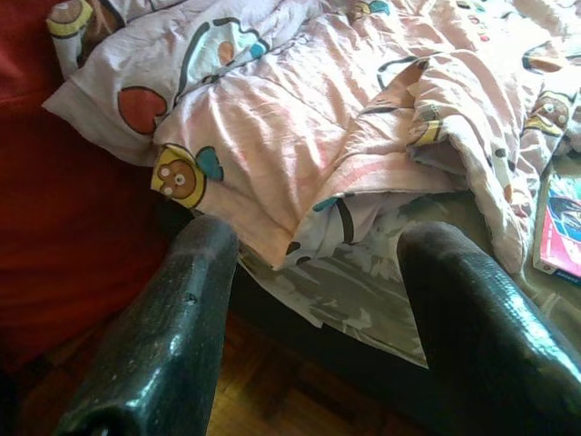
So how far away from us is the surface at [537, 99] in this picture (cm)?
45.6 centimetres.
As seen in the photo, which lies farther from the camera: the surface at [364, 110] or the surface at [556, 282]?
The surface at [364, 110].
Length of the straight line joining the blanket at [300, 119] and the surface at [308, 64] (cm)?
13.9 centimetres.
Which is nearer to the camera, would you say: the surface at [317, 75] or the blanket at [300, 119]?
The blanket at [300, 119].
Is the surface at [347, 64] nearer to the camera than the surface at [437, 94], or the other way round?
The surface at [437, 94].
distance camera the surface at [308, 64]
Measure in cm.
53.9 centimetres.
